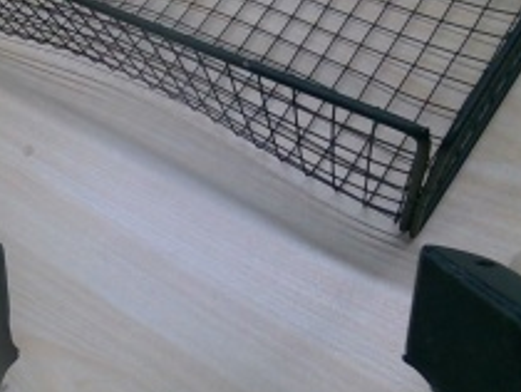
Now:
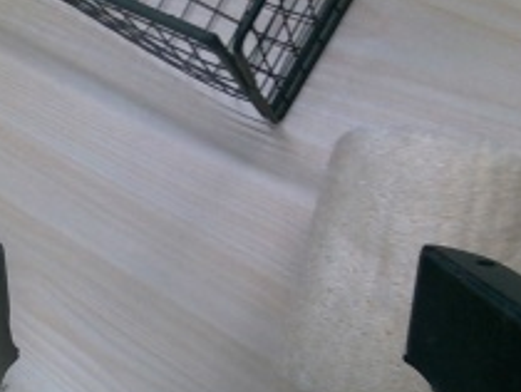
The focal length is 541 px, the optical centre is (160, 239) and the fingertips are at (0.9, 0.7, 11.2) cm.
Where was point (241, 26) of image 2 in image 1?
[457, 122]
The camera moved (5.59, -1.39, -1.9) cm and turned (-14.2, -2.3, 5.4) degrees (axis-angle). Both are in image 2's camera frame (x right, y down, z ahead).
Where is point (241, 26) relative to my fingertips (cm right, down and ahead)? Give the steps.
In image 1: (457, 122)
Lens distortion: small
Without the rotation = (457, 122) rotated by (14.2, 2.3, -5.4) degrees = (497, -68)
Shift in x = 497 - 241 = 256 px
Pixels from centre = 497 - 160 = 337 px
Depth = (focal length * move right - pixels from centre * move ahead) / shift = (541 * 5.59 - 337 * (-1.9)) / 256 = (3024.19 - (-640.3)) / 256 = 3664.49 / 256 = 14.3 cm
Right of the camera = (x - centre x) * depth / focal length = (241 - 160) * 14.3 / 541 = 2.1 cm
Down from the camera = (y - centre y) * depth / focal length = (26 - 239) * 14.3 / 541 = -5.6 cm
From the fingertips = (right, down, depth) - fingertips = (2.1, -5.6, 14.3) - (0.9, 0.7, 11.2) = (1.2, -6.3, 3.1) cm
If I closed now, would that point be between the fingertips? no
